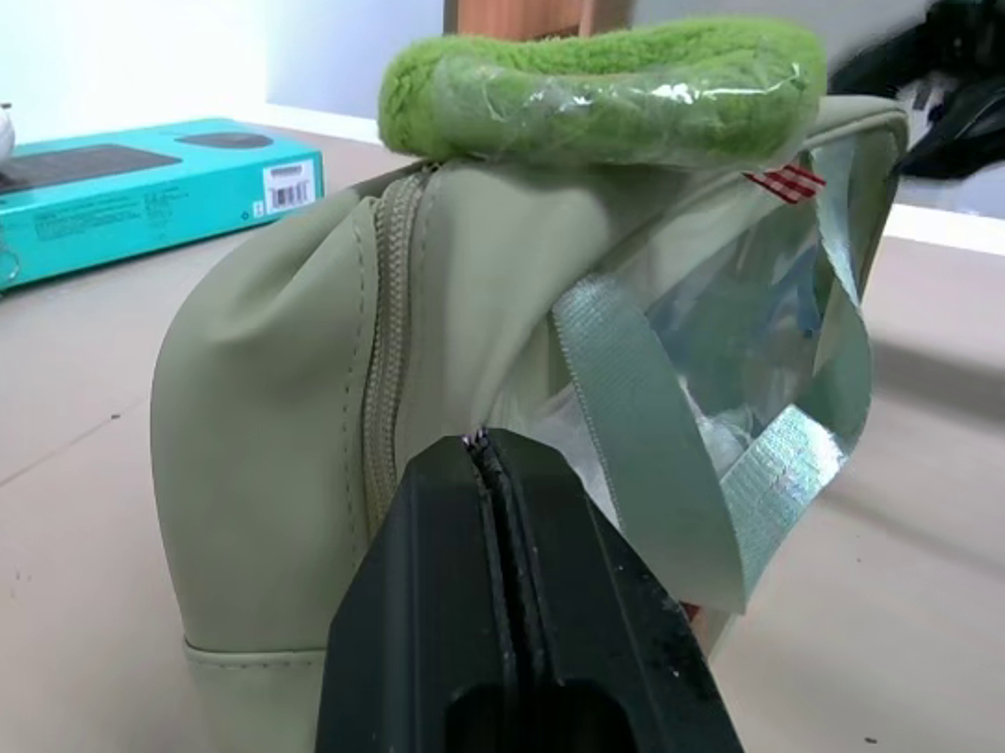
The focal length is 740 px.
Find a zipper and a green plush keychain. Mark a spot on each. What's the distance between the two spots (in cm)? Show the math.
Zipper: pixel (401, 197), depth ≈ 12.6 cm
Green plush keychain: pixel (718, 93), depth ≈ 11.8 cm
Gap across the image ≈ 5.3 cm
Depth gap = 12.6 − 11.8 = 0.8 cm
Straight-line distance = √(gap across the image² + depth gap²) = √(5.3² + 0.8²) = 5.4 cm
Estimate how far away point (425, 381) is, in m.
0.122
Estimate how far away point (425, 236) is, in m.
0.123
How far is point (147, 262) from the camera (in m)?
0.493
